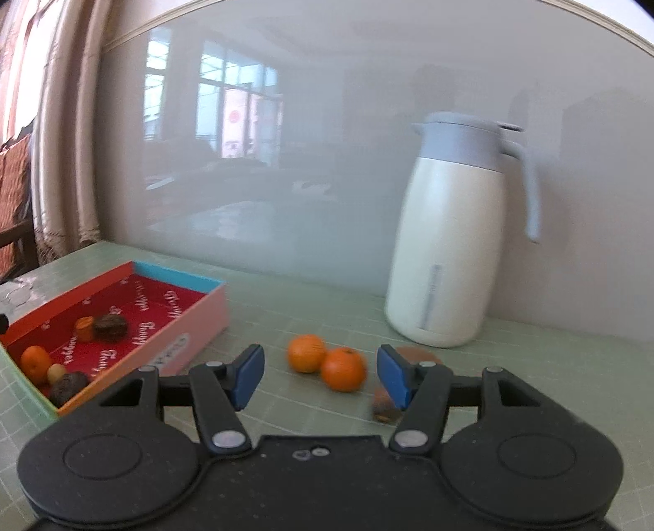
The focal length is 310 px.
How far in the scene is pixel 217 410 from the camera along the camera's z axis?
65 millimetres

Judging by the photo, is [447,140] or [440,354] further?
[440,354]

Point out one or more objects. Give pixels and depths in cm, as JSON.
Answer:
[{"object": "green gridded tablecloth", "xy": [286, 295], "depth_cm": 45.1}, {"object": "white thermos jug", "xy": [448, 249], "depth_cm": 30.9}]

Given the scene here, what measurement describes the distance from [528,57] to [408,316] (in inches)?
16.58

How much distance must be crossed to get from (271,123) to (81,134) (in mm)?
519

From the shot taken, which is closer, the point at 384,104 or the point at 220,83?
the point at 384,104

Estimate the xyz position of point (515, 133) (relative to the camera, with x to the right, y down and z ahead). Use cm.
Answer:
(26.7, -19.0, 35.2)

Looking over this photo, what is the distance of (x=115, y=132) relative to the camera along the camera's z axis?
584 mm

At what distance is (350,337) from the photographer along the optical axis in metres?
0.362

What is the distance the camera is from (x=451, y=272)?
31.2cm

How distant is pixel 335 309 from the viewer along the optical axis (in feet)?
1.382

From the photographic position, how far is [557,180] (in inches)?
13.68

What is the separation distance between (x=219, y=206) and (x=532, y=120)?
1.777ft

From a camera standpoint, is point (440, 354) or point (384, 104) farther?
point (384, 104)

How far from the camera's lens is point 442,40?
1.121 feet

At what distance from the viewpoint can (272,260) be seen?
1.758 ft

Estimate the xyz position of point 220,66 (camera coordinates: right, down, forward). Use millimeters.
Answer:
(-192, -367, 460)

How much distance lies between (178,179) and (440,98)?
497 mm
